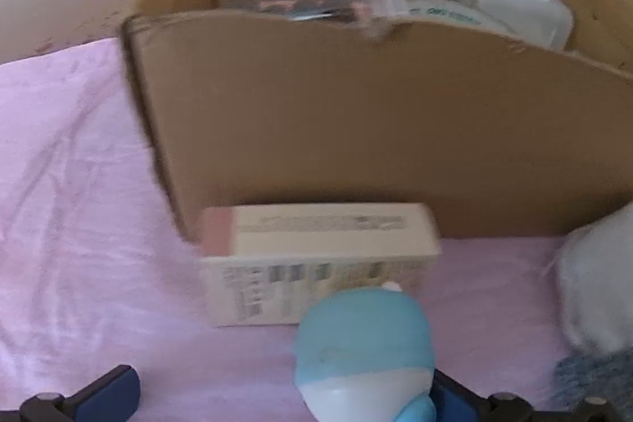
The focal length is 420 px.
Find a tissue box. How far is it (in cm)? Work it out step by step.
Position in the image: (270, 261)
Endpoints: (200, 266), (434, 259)
Size in pixels = sqrt((434 - 200)**2 + (266 - 259)**2) = 234 px
True size ~ 7.7 cm
Depth = focal length * true size / size in pixels = 420 * 7.7 / 234 = 13.8 cm
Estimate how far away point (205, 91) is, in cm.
10.7
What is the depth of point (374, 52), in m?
0.095
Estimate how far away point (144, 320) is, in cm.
16.1
